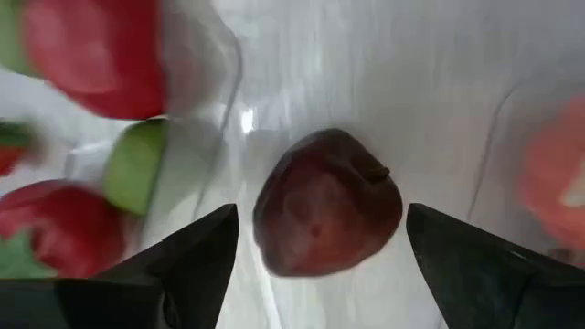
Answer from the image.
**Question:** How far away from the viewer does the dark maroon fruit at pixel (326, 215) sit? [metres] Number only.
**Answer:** 0.128

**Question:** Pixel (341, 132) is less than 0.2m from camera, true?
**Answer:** Yes

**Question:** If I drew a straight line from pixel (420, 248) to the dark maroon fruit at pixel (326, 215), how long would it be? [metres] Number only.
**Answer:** 0.042

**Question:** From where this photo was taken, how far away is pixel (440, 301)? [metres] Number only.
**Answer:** 0.086

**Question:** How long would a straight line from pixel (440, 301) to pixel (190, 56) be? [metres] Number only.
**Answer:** 0.183

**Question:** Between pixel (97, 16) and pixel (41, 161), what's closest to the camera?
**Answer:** pixel (97, 16)

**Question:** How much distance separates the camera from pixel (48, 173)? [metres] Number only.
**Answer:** 0.206

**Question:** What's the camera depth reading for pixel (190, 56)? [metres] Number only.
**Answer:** 0.185

